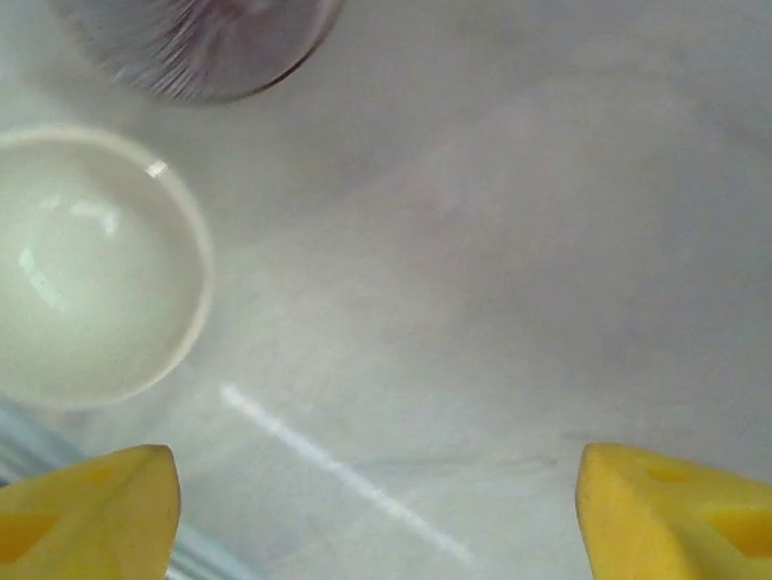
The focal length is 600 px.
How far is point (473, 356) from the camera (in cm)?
32.4
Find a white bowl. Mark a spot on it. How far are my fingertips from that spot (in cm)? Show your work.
Where the fingertips would meet: at (377, 476), depth ≈ 9.3 cm
White bowl: at (61, 246), depth ≈ 27.3 cm
Forward = object depth - fingertip depth = 27.3 - 9.3 = 18.0 cm
Right of the fingertips ≈ -14.3 cm
Down from the fingertips ≈ -3.6 cm
Distance = √(forward² + right² + down²) = √(18.0² + (-14.3)² + (-3.6)²) = 23.3 cm
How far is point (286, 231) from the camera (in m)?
0.30
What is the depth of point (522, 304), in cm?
32.1
